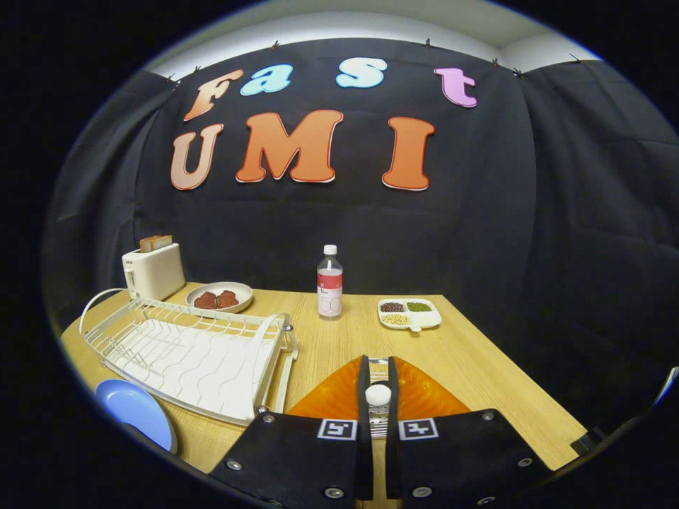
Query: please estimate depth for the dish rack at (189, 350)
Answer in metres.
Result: It's roughly 0.340 m from the lens.
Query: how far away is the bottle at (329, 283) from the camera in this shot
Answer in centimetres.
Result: About 50.4 cm from the camera.
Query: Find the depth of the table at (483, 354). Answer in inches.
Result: I'd estimate 13.1 in.
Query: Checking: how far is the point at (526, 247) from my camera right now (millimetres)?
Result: 627 mm from the camera.
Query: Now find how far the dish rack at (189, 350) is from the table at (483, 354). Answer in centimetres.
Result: The distance is about 56.3 cm.
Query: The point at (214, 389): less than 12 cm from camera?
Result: nope
